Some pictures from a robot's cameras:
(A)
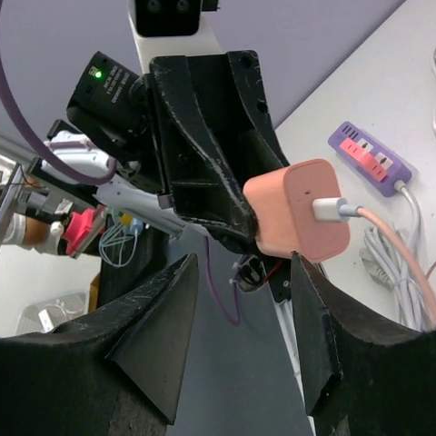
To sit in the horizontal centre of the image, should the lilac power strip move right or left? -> Left
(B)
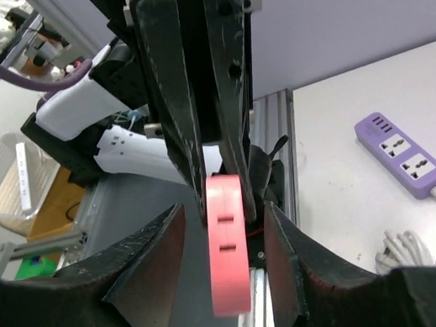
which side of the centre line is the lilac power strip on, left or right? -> Right
